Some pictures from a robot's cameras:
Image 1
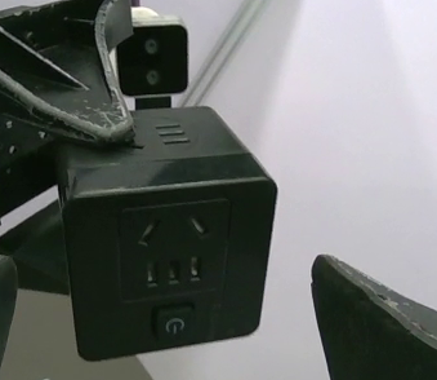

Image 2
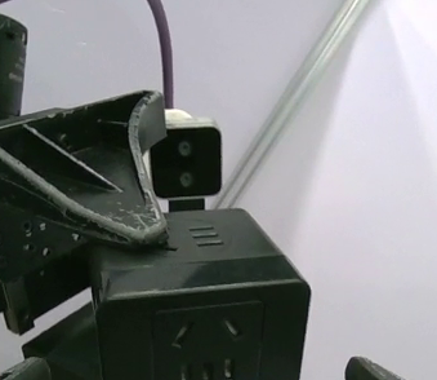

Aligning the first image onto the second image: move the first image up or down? down
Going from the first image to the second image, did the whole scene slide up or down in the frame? down
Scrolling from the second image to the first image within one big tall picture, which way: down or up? down
